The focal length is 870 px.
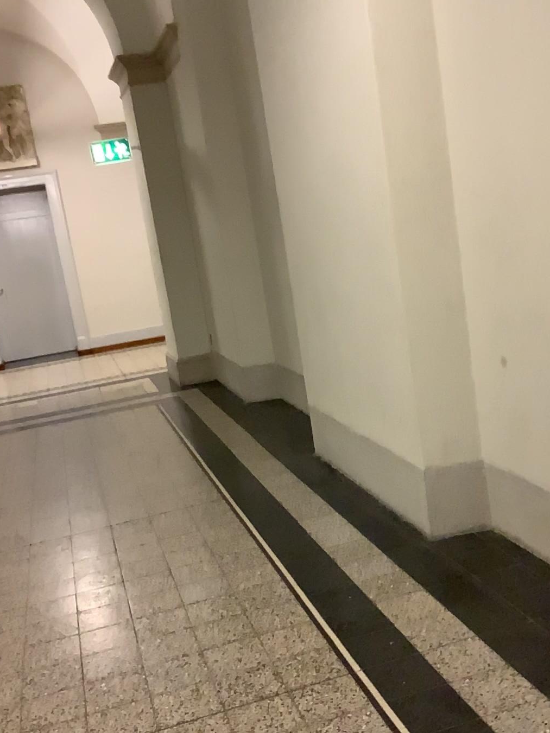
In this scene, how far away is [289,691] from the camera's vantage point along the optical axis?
2605 mm

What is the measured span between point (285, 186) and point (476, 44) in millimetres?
1904

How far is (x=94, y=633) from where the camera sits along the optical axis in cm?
320

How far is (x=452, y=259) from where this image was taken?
3537 mm

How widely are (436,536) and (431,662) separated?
0.99 metres

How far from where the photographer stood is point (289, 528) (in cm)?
397

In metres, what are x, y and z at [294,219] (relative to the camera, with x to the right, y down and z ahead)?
(0.10, -0.81, 4.79)

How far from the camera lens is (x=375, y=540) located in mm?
3664

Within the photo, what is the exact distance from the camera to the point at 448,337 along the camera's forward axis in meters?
3.53

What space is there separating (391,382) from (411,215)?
73cm

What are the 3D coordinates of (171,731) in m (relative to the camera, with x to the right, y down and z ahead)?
(-0.30, 1.05, 2.50)

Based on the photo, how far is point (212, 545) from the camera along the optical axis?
12.9ft

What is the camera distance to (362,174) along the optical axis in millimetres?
3643

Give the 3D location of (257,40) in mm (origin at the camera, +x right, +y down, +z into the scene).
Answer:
(-100, -1829, 4861)

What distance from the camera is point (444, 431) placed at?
359cm
